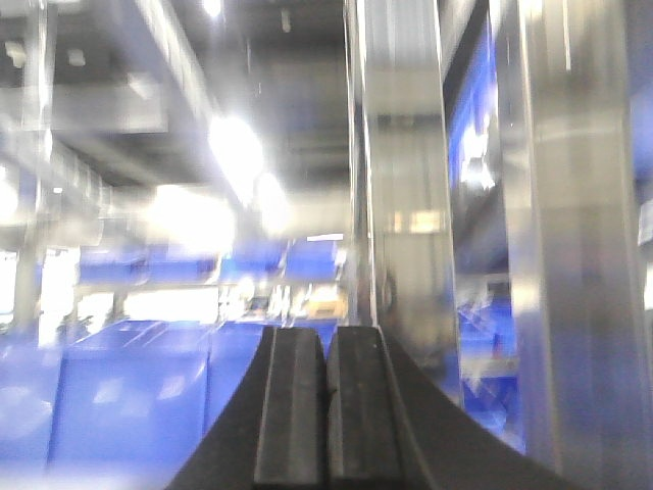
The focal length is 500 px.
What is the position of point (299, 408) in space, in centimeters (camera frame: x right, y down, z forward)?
(-0.4, 2.9, 8.1)

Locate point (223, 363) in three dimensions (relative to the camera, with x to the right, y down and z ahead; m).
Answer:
(-0.133, 0.178, 0.660)

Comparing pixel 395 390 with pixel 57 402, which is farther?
pixel 57 402

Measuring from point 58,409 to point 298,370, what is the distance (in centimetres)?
68.1

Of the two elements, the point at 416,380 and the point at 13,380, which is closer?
the point at 416,380

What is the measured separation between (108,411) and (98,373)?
0.168 feet

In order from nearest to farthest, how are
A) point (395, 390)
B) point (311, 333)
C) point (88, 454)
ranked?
point (395, 390), point (311, 333), point (88, 454)

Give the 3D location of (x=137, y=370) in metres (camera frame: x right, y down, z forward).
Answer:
(-0.246, 0.185, 0.660)

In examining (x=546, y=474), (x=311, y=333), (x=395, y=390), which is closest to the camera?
(x=546, y=474)

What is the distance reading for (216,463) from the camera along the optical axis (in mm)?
68

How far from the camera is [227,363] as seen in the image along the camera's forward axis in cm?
66.0

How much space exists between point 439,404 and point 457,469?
17mm

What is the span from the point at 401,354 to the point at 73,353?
2.152ft

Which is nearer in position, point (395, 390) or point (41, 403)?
point (395, 390)

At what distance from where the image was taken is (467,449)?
69mm

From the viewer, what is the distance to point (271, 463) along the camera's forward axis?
69mm

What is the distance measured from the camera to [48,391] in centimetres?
65.5

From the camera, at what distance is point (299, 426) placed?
0.077 m

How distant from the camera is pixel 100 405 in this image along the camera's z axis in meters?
0.649

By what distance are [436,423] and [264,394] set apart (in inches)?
1.13

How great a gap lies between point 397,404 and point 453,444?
0.013 meters

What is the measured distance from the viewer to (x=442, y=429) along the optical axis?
0.074 metres

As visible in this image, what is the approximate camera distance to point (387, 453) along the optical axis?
72 mm
